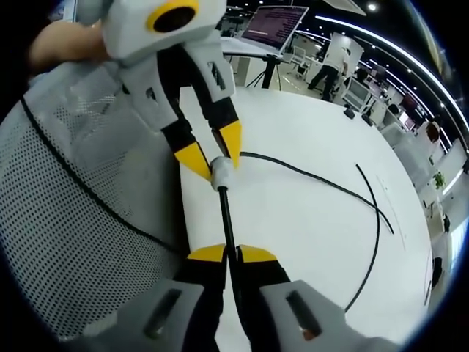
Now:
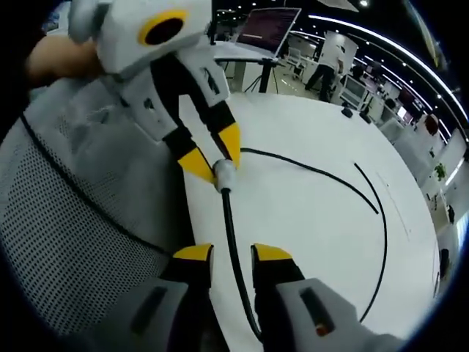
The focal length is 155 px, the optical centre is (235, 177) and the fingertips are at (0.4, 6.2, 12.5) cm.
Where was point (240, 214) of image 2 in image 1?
[236, 212]
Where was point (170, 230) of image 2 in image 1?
[165, 222]
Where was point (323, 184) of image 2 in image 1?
[320, 188]
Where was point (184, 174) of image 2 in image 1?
[180, 167]
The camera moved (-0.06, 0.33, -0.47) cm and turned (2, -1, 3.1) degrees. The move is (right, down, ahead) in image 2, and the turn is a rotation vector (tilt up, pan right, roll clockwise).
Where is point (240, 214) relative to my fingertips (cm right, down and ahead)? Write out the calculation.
Same point in image 1: (236, 212)
Lens distortion: small
With the camera's turn undone = (236, 212) rotated by (-2, 1, -3.1) degrees = (241, 218)
Disparity in y = 218 - 214 = 4 px, too small to triangulate
Estimated depth ≈ 23.4 cm
Right of the camera = (x - centre x) · depth / focal length = (240 - 235) · 23.4 / 155 = 0.8 cm
Down from the camera = (y - centre y) · depth / focal length = (214 - 177) · 23.4 / 155 = 5.6 cm
From the fingertips = (right, down, depth) - fingertips = (0.8, 5.6, 23.4) - (0.4, 6.2, 12.5) = (0.4, -0.6, 10.9) cm
Is that point where the fingertips would close? no
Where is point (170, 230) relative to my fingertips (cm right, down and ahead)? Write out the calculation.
Same point in image 1: (165, 222)
Lens distortion: small
With the camera's turn undone = (165, 222) rotated by (-2, 1, -3.1) degrees = (170, 231)
Disparity in y = 231 - 230 = 1 px, too small to triangulate
Estimated depth ≈ 20.0 cm
Right of the camera ≈ -9.3 cm
Down from the camera ≈ 7.6 cm
From the fingertips = (right, down, depth) - fingertips = (-9.3, 7.6, 20.0) - (0.4, 6.2, 12.5) = (-9.7, 1.4, 7.5) cm
Is that point where the fingertips would close? no
